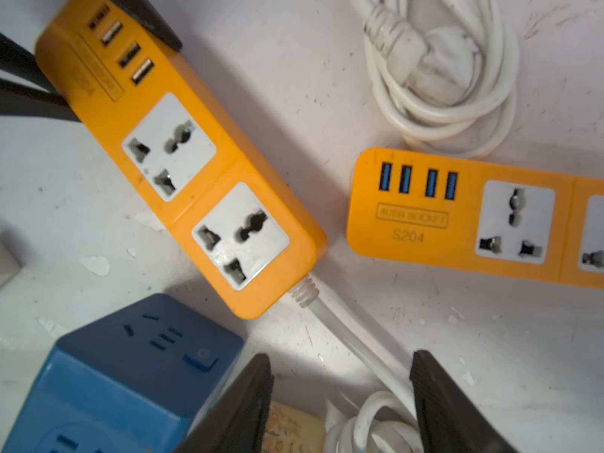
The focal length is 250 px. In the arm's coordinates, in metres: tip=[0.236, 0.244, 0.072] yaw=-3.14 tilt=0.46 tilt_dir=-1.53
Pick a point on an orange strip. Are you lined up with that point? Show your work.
Orange strip: at (201, 164)
Where the gripper would land: (342, 322)
Error right in the picture: about -0.067 m
Error up in the picture: about 0.075 m
Picture right, in the arm's axes = (cos(yaw), sin(yaw)) = (cos(-3.14), sin(-3.14)) = (-1.000, -0.002)
Picture up, in the arm's axes = (-sin(yaw), cos(yaw)) = (0.002, -1.000)
Move = error right * picture right + error up * picture up = -0.067 * (-1.000, -0.002) + 0.075 * (0.002, -1.000) = (0.067, -0.075) m
Goal = tip + move = (0.236, 0.244) + (0.067, -0.075) = (0.303, 0.169) m
Distance to move = sqrt(0.067^2 + (-0.075)^2) = 0.101 m
Lined up (within 0.02 m)? 0.101 >= 0.02, so no
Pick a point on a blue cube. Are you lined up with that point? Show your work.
Blue cube: at (138, 364)
Where the gripper would land: (342, 322)
Error right in the picture: about -0.085 m
Error up in the picture: about -0.005 m
Picture right, in the arm's axes = (cos(yaw), sin(yaw)) = (cos(-3.14), sin(-3.14)) = (-1.000, -0.002)
Picture up, in the arm's axes = (-sin(yaw), cos(yaw)) = (0.002, -1.000)
Move = error right * picture right + error up * picture up = -0.085 * (-1.000, -0.002) + (-0.005) * (0.002, -1.000) = (0.085, 0.005) m
Goal = tip + move = (0.236, 0.244) + (0.085, 0.005) = (0.321, 0.249) m
Distance to move = sqrt(0.085^2 + 0.005^2) = 0.085 m
Lined up (within 0.02 m)? 0.085 >= 0.02, so no
